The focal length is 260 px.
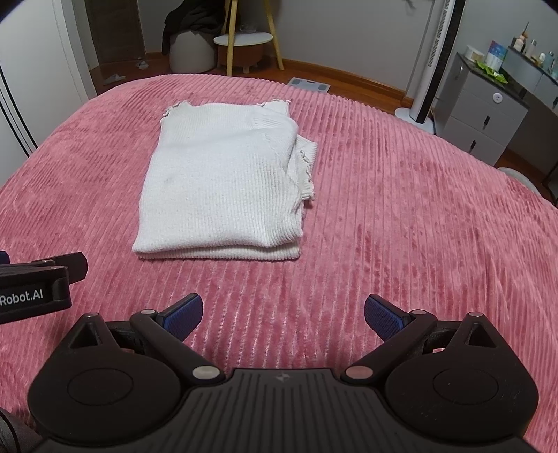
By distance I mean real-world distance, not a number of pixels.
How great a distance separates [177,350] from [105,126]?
21.47 inches

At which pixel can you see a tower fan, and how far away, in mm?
(432, 63), 987 mm

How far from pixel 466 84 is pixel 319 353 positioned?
1343 millimetres

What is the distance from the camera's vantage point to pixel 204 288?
25.6cm

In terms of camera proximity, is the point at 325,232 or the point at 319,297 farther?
the point at 325,232

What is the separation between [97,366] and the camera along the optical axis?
0.047 metres

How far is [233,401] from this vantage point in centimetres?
4.5

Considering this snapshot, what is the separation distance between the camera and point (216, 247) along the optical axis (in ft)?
0.865

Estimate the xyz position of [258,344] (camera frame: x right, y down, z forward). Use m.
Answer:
(-0.024, 0.101, 0.227)

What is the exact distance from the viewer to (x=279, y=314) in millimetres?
244

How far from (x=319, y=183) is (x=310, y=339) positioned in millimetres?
198

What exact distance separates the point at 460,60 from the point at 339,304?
1492mm

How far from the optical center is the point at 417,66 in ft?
3.970

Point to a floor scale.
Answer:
(309, 85)

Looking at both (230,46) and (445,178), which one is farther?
(230,46)

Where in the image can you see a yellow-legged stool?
(244, 42)

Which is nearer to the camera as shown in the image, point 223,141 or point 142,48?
point 223,141

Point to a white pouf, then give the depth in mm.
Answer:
[190, 52], 1343 mm

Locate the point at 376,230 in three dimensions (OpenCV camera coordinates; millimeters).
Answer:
(111, -8, 298)

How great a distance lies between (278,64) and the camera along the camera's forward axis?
1.545 meters

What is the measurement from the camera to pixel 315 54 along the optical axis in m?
1.453
